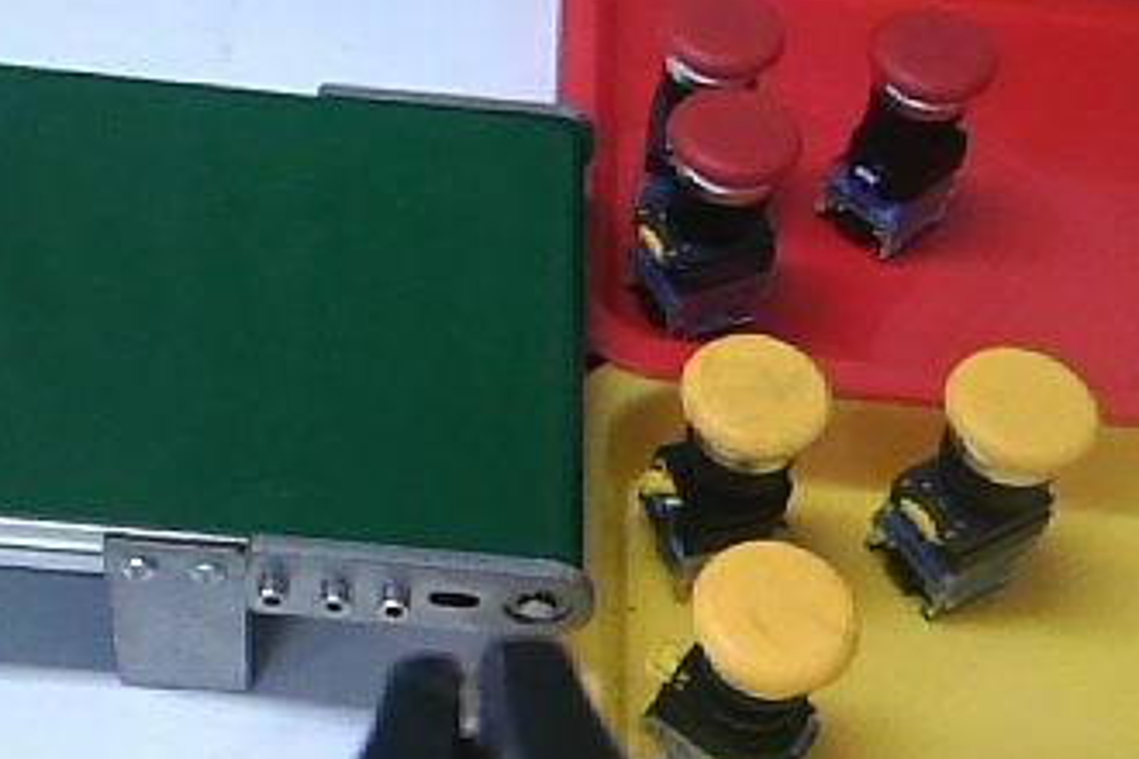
What's the distance to the yellow button at [774, 608] from the camera position? (Unit: m) Round it.
approx. 0.38 m
Quick check: the yellow button at [774, 608] wider than 0.08 m? Reply YES or NO.
NO
